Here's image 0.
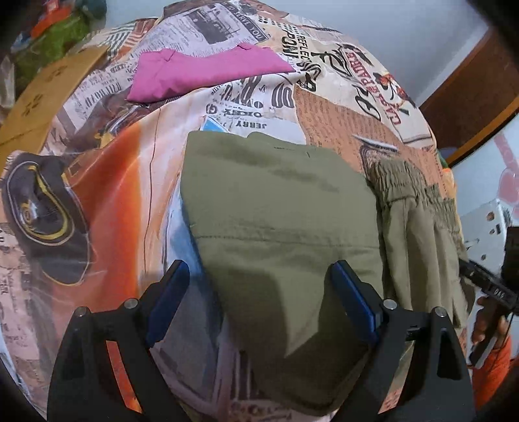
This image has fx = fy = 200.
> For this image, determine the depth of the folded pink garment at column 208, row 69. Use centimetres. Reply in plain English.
The camera is 23 cm from the folded pink garment at column 208, row 69.
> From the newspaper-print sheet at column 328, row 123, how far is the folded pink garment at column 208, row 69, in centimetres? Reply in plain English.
Somewhere around 19 cm.
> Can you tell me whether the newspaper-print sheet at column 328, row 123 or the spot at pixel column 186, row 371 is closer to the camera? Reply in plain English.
The spot at pixel column 186, row 371 is the nearer one.
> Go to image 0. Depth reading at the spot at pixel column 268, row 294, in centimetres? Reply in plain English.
I'd estimate 10 cm.
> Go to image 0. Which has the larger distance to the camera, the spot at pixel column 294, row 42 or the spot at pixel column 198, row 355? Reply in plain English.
I'd go with the spot at pixel column 294, row 42.
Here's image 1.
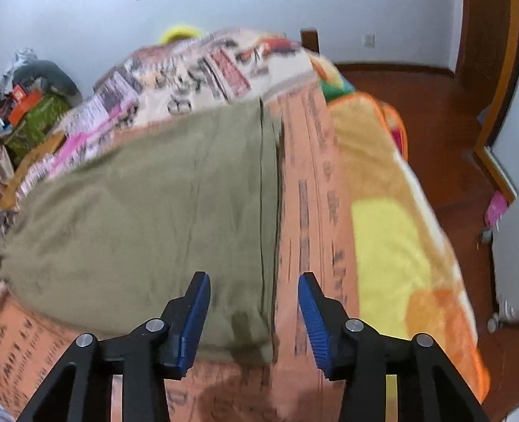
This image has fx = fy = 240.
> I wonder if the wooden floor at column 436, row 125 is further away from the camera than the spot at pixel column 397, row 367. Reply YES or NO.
YES
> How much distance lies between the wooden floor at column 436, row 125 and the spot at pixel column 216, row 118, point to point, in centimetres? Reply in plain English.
Straight line: 136 cm.
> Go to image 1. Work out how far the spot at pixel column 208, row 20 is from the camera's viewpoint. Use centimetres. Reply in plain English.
The spot at pixel column 208, row 20 sits about 114 cm away.
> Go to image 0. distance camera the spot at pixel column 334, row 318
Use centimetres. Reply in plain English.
Close to 10 cm.
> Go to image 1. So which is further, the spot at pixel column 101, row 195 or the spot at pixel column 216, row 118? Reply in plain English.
The spot at pixel column 216, row 118, it's more distant.
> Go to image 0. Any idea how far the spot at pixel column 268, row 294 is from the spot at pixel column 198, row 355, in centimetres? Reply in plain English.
That's roughly 5 cm.
